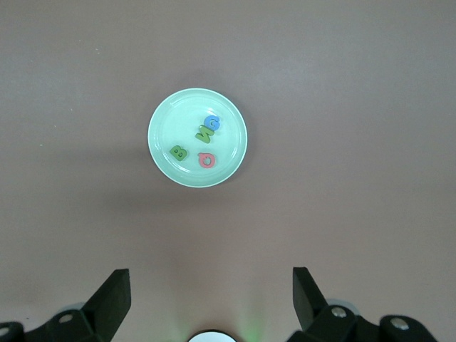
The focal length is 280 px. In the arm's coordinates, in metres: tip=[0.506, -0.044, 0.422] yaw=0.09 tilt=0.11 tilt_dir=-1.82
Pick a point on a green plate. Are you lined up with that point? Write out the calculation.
Green plate: pixel (197, 137)
Going straight down, the gripper lands at: (229, 156)
Gap right in the image ~ -0.067 m
Gap up in the image ~ 0.041 m
Image right, in the arm's axes = (cos(yaw), sin(yaw)) = (cos(0.09), sin(0.09)) = (0.996, 0.090)
Image up, in the arm's axes = (-sin(yaw), cos(yaw)) = (-0.090, 0.996)
Move = gap right * image right + gap up * image up = -0.067 * (0.996, 0.090) + 0.041 * (-0.090, 0.996) = (-0.070, 0.035) m
New position = tip + move = (0.506, -0.044) + (-0.070, 0.035) = (0.436, -0.009) m
Distance to move = sqrt((-0.070)**2 + 0.035**2) = 0.078 m
Lined up (within 0.02 m)? 0.078 >= 0.02, so no
